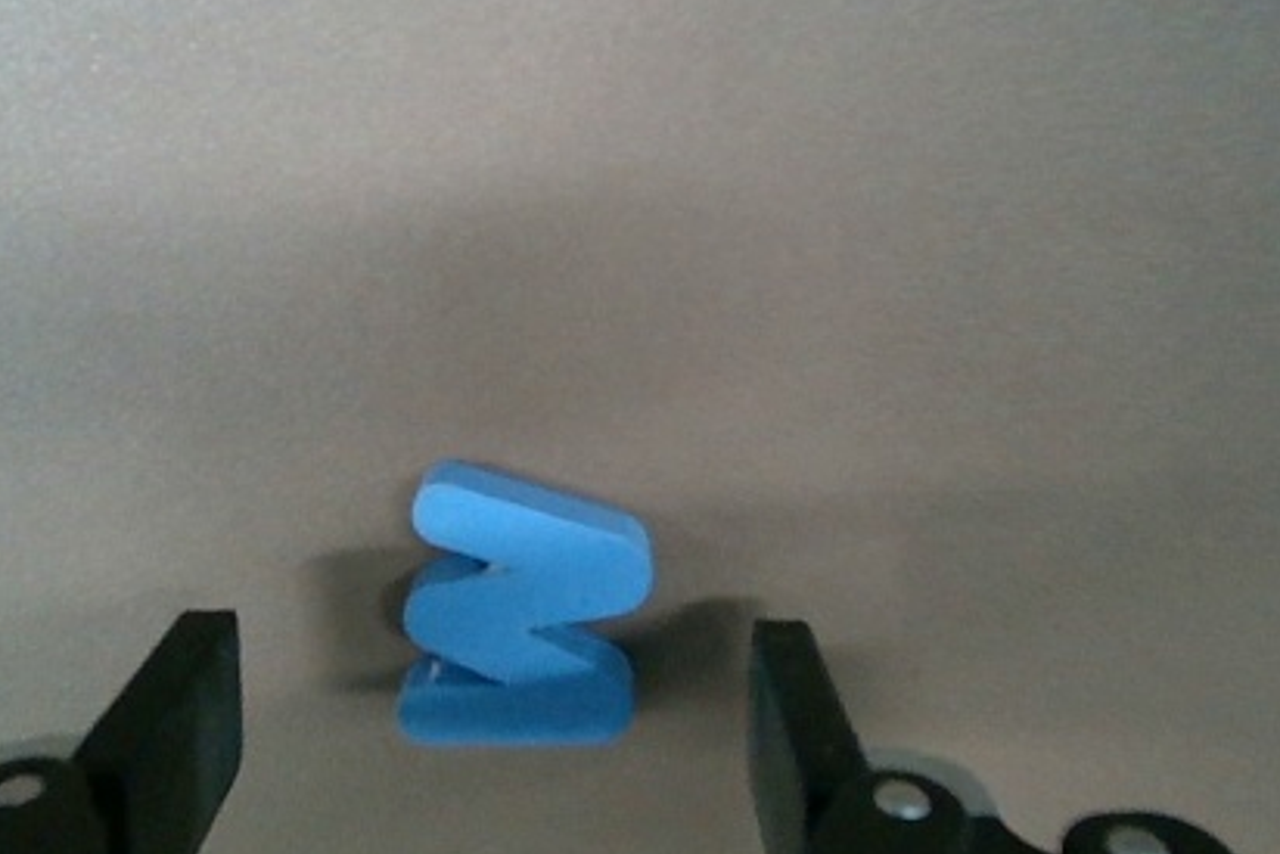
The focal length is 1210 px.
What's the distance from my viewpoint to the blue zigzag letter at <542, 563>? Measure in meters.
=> 0.155 m
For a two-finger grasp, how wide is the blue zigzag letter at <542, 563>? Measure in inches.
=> 1.0 in
